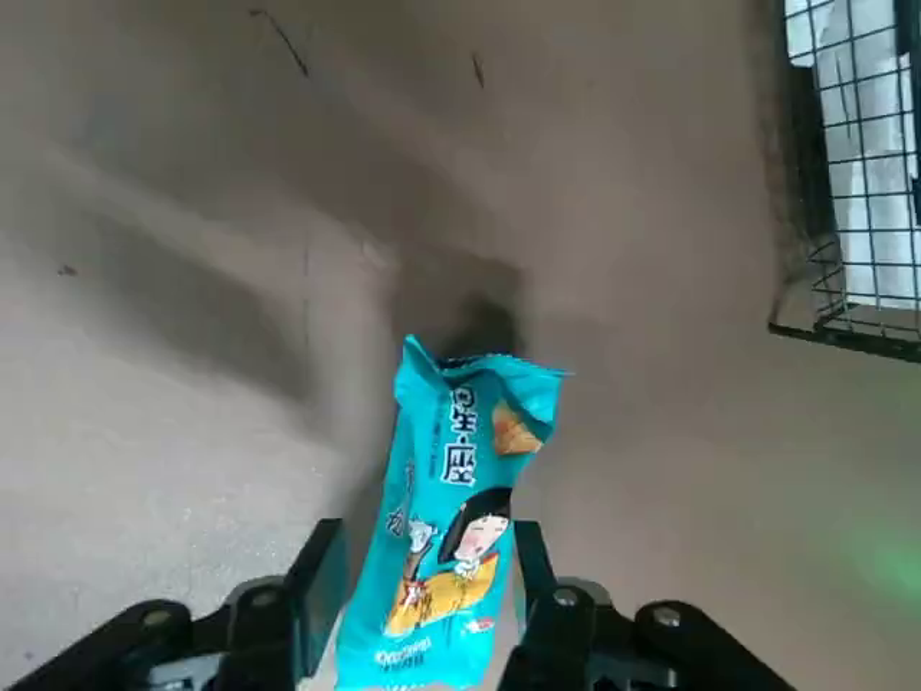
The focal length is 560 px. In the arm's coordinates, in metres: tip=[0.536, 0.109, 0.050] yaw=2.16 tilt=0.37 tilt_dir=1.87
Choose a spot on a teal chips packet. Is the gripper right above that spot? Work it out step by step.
Teal chips packet: at (448, 504)
Where the gripper would land: (427, 534)
Offset right in the picture ≈ 0.007 m
Offset up in the picture ≈ 0.009 m
Picture right, in the arm's axes = (cos(yaw), sin(yaw)) = (cos(2.16), sin(2.16)) = (-0.556, 0.831)
Picture up, in the arm's axes = (-sin(yaw), cos(yaw)) = (-0.831, -0.556)
Move = offset right · picture right + offset up · picture up = 0.007 · (-0.556, 0.831) + 0.009 · (-0.831, -0.556) = (-0.011, 0.001) m
Goal = tip + move = (0.536, 0.109) + (-0.011, 0.001) = (0.525, 0.110) m
Distance to move = √((-0.011)² + 0.001²) = 0.011 m
Lined up (within 0.02 m)? 0.011 < 0.02, so yes
